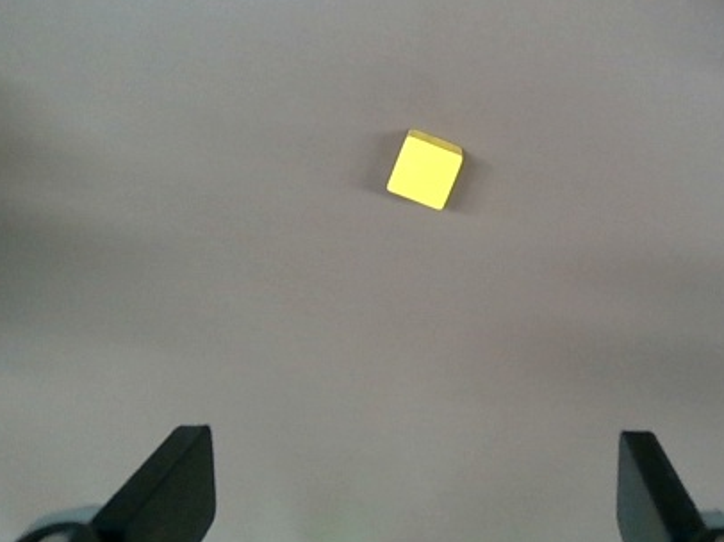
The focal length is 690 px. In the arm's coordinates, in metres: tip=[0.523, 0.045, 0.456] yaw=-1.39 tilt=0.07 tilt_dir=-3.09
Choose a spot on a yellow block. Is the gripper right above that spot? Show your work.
Yellow block: pixel (425, 172)
Spot straight below the gripper: (454, 175)
Gap right in the picture ≈ -0.024 m
Gap up in the picture ≈ 0.003 m
Picture right, in the arm's axes = (cos(yaw), sin(yaw)) = (cos(-1.39), sin(-1.39)) = (0.180, -0.984)
Picture up, in the arm's axes = (-sin(yaw), cos(yaw)) = (0.984, 0.180)
Move = gap right × picture right + gap up × picture up = -0.024 × (0.180, -0.984) + 0.003 × (0.984, 0.180) = (-0.001, 0.024) m
New position = tip + move = (0.523, 0.045) + (-0.001, 0.024) = (0.522, 0.069) m
Distance to move = √((-0.001)² + 0.024²) = 0.024 m
Lined up (within 0.02 m)? 0.024 ≥ 0.02, so no
